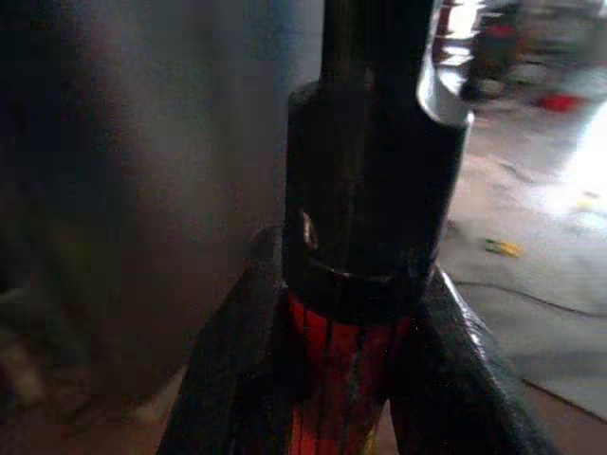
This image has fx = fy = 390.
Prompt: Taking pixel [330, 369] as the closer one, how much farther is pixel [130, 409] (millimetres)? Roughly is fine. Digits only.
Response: 863

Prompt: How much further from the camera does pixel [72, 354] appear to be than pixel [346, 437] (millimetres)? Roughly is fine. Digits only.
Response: 735

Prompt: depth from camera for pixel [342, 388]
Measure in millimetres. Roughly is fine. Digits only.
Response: 69

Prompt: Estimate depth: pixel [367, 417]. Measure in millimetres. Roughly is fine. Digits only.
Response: 76

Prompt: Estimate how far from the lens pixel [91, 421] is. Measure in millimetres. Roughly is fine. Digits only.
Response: 878

